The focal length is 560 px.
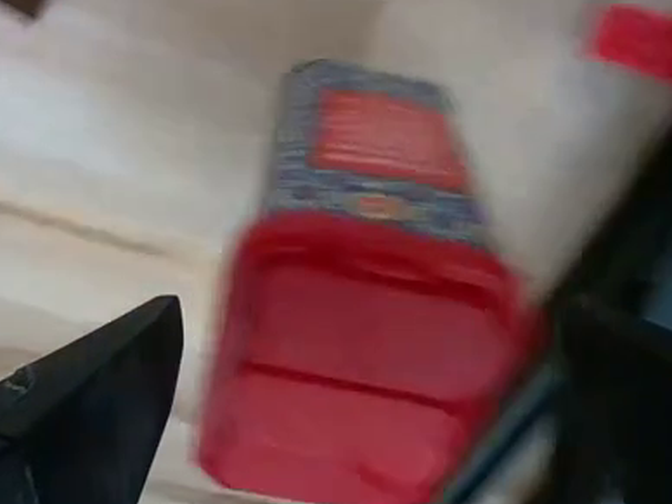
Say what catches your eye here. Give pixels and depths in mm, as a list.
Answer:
- small red box [368, 328]: 87 mm

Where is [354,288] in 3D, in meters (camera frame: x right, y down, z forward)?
(0.003, 0.005, 0.083)

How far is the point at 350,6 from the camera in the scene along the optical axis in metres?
0.137

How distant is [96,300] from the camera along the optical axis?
200mm

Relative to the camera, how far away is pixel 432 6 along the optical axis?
0.447ft

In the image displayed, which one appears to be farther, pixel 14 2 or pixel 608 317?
pixel 14 2

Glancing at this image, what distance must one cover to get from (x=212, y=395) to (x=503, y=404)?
133mm

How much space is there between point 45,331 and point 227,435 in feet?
0.464

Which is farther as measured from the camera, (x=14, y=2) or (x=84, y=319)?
(x=84, y=319)

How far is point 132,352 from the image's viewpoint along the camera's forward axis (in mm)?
84

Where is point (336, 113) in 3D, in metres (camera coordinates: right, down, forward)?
(0.000, -0.029, 0.117)

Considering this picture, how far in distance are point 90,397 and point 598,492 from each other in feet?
0.403

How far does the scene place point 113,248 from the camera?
18.5 cm

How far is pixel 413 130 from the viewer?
0.118 metres

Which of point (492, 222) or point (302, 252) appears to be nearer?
point (302, 252)

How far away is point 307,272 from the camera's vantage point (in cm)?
8.1

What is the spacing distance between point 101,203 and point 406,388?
12.3 centimetres

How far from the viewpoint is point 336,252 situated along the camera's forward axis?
0.080 metres
